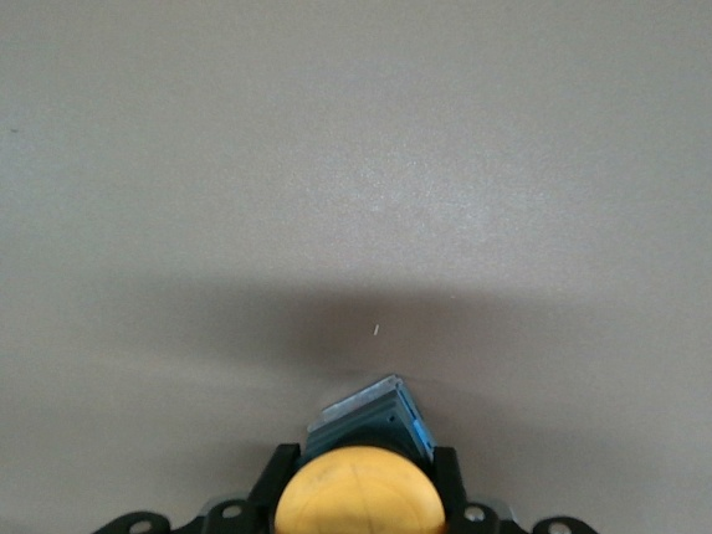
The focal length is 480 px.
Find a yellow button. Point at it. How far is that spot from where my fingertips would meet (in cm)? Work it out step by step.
Where the fingertips would meet: pixel (369, 475), depth ~ 16.4 cm
Yellow button: pixel (360, 514), depth ~ 10.8 cm
Forward = object depth - fingertip depth = 10.8 - 16.4 = -5.6 cm
Right of the fingertips ~ 0.2 cm
Down from the fingertips ~ -1.1 cm
Straight-line distance = sqrt(forward**2 + right**2 + down**2) = sqrt((-5.6)**2 + 0.2**2 + (-1.1)**2) = 5.7 cm
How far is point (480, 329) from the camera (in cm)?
18.1
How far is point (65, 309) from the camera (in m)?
0.18
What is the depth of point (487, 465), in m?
0.18
